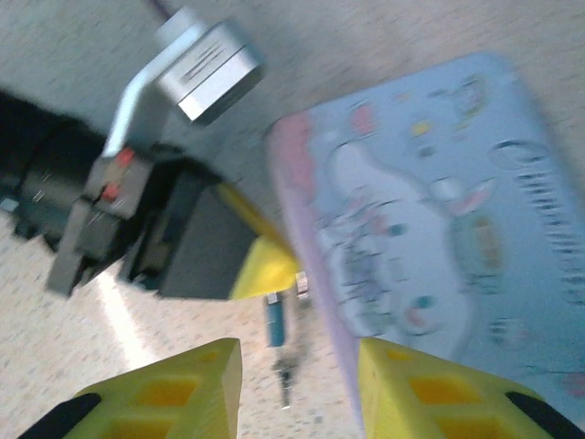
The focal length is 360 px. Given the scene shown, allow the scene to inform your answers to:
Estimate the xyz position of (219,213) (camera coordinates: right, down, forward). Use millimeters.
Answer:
(-34, -4, 163)

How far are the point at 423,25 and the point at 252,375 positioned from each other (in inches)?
10.94

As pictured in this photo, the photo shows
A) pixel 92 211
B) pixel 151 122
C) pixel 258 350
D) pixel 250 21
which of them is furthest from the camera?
pixel 250 21

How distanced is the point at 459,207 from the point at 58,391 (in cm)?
27.3

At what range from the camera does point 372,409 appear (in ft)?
0.26

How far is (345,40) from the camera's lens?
0.27m

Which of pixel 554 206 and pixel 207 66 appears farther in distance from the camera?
pixel 554 206

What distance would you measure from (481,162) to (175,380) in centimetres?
16.2

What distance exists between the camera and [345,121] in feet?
0.58

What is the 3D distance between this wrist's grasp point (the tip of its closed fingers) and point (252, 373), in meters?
0.15

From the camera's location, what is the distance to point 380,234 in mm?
168

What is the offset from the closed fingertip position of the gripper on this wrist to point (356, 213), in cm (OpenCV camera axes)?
(2.9, -3.9, 7.7)

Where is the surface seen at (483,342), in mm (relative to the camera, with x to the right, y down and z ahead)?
(85, 53, 159)

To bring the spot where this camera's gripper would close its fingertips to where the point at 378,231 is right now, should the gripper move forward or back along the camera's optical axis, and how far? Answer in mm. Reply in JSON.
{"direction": "forward", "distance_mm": 75}

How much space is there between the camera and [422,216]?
0.552ft

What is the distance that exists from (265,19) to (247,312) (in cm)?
21.8

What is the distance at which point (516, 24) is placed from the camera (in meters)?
0.26

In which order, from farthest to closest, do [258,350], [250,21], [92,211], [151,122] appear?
[250,21] > [258,350] > [151,122] > [92,211]

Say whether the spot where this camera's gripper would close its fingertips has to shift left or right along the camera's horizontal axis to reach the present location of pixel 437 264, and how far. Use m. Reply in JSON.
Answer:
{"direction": "right", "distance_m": 0.065}

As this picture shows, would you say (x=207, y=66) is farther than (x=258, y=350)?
No

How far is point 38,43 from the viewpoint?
28.0 cm

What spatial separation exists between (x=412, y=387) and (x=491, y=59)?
0.570 feet

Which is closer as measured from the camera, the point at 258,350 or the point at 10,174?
the point at 10,174

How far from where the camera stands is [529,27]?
0.853 ft

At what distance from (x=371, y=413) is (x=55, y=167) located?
0.16 meters

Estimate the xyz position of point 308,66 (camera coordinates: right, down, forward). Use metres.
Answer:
(0.011, -0.116, 0.264)

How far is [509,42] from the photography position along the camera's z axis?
0.26 metres
